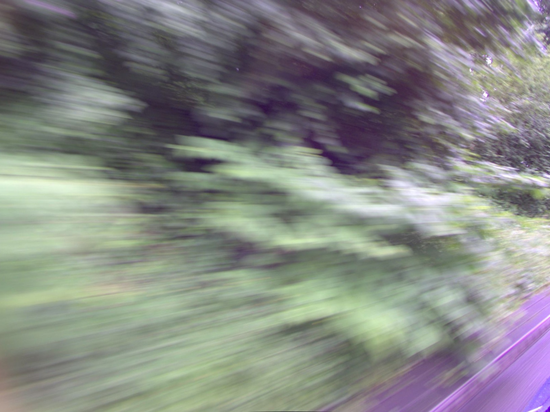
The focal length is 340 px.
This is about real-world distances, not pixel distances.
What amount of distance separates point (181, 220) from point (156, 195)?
43 centimetres

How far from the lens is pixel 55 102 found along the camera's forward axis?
131 inches

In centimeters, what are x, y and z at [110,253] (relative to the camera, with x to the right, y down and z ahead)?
(-165, 46, 353)

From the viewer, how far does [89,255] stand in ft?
11.9

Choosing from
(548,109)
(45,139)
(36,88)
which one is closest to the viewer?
(45,139)

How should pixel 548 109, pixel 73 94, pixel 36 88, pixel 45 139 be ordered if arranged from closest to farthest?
pixel 45 139, pixel 36 88, pixel 73 94, pixel 548 109

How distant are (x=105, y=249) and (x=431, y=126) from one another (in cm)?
385

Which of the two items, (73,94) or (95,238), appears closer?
(95,238)

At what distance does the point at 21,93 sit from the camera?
3799 mm

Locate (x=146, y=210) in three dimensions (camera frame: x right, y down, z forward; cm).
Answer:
(-165, 5, 449)

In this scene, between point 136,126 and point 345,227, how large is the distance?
3047 mm

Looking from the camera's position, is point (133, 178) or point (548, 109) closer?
point (133, 178)

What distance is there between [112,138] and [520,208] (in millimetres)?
14159

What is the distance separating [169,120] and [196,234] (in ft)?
5.41

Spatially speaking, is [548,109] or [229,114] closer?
[229,114]

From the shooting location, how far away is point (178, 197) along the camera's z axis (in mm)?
4537

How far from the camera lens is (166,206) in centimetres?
462

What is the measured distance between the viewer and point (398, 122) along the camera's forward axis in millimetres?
4506

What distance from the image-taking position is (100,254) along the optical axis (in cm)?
369

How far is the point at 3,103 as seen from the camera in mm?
3753

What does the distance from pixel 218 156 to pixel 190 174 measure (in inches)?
17.8

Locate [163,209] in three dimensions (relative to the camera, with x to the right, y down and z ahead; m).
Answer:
(-1.55, 0.05, 4.81)

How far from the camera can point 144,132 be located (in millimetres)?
4598
